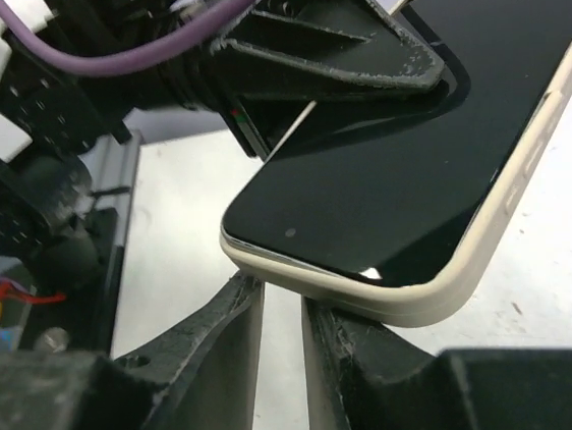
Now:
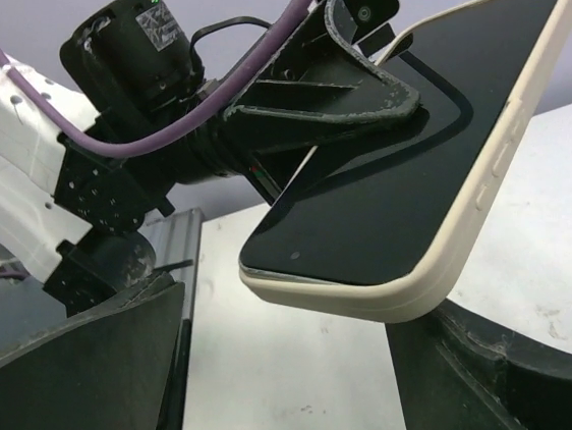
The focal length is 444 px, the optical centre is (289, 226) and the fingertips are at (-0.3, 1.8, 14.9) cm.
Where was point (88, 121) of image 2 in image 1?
[37, 19]
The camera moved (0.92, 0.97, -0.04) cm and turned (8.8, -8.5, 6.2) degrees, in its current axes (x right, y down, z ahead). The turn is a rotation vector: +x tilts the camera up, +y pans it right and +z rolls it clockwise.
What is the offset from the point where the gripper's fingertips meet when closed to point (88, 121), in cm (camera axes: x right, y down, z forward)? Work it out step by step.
Match in image 1: (37, 19)
Lens distortion: too large to triangulate
Depth ≈ 29.7 cm
Right of the camera ≈ -13.6 cm
Down from the camera ≈ -7.1 cm
From the fingertips = (right, down, depth) - fingertips = (-13.6, -7.1, 29.7) - (-0.3, 1.8, 14.9) = (-13.3, -8.9, 14.8) cm
Between the fingers? no
